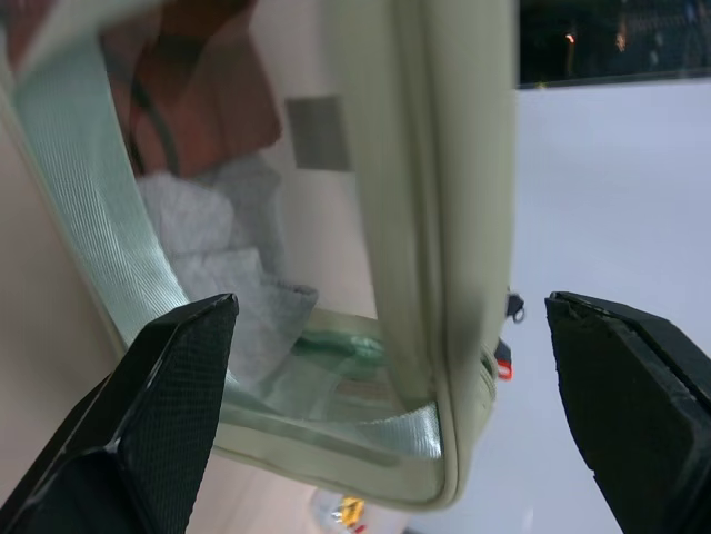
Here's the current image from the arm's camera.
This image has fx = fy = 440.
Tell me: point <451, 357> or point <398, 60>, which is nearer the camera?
Point <398, 60> is nearer.

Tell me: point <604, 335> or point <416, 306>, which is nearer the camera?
Point <604, 335> is nearer.

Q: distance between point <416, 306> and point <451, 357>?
It's about 1.6 cm.

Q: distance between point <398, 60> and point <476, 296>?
About 4.9 cm, straight-line.

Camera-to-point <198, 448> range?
7.9 cm or so.

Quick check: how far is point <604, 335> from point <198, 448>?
Best guess: 7.6 cm.

